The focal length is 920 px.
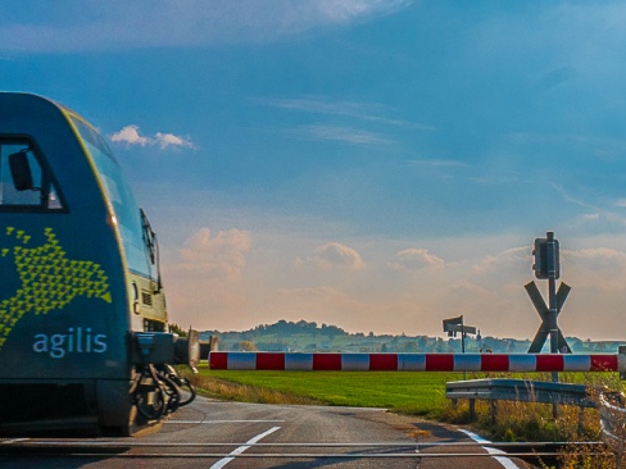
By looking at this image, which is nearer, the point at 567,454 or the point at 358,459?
the point at 567,454

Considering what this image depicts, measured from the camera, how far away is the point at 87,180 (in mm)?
10381

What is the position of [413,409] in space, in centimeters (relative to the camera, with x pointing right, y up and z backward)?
(230, -398, -2092)

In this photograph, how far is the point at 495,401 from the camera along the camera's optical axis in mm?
14483

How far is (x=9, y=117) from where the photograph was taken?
413 inches

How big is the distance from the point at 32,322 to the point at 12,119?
2.29 meters

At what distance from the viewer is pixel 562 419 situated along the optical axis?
13.0 metres

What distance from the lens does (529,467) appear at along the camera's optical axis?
32.0ft

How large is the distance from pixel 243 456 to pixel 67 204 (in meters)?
3.51

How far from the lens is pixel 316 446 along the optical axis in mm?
11978

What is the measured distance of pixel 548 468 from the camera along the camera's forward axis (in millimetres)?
9611

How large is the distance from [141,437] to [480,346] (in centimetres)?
3127

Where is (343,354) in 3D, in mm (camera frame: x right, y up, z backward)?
(451, -1756, -13511)

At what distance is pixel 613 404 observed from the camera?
24.9ft

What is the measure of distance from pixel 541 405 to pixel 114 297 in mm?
7002

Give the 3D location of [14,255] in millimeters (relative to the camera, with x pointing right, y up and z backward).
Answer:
(-3256, -230, -10237)

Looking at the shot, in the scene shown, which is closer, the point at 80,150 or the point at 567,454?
the point at 567,454

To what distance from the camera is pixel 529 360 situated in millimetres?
13606

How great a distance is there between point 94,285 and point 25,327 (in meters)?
0.86

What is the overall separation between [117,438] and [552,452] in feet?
19.6
